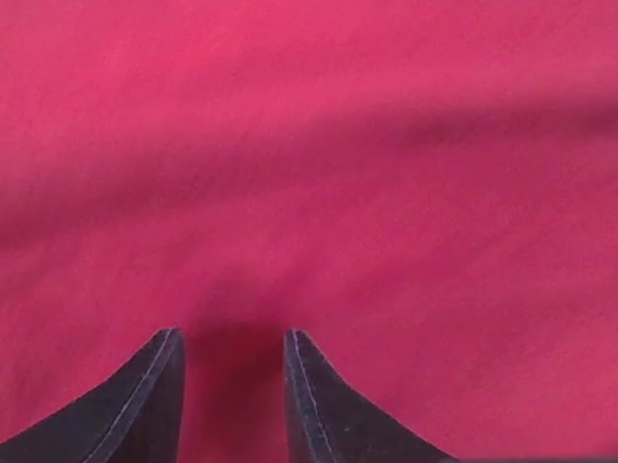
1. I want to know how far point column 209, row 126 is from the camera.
Around 15.5 cm.
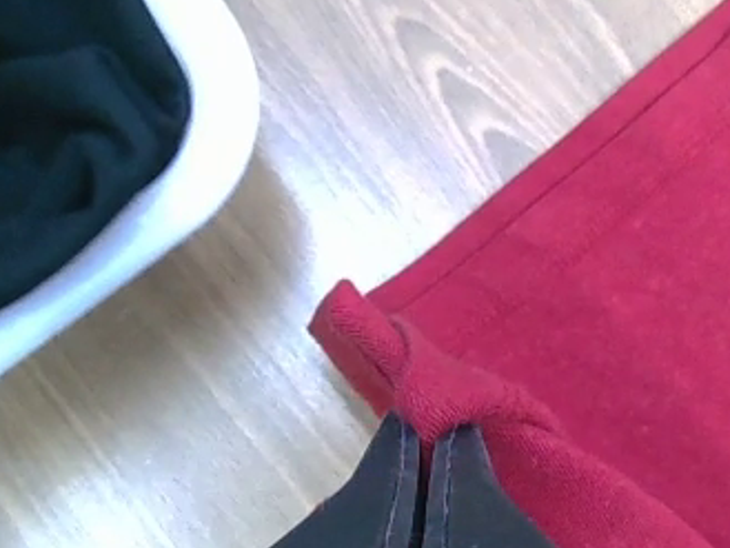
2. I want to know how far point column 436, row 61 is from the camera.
Around 31.5 cm.
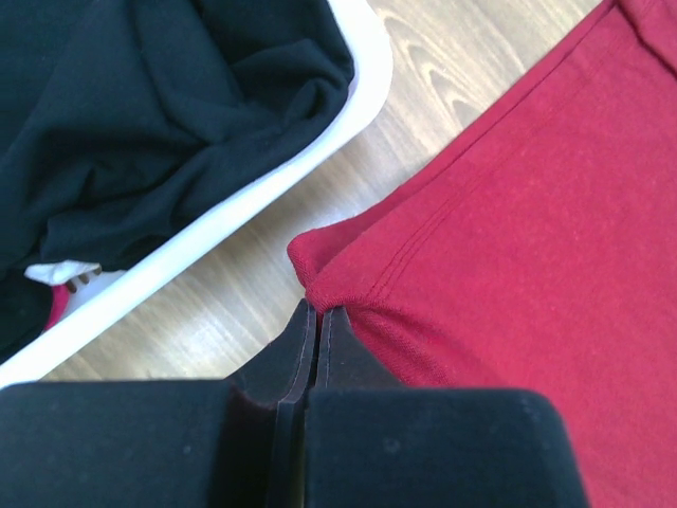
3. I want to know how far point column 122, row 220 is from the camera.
Around 16.5 cm.
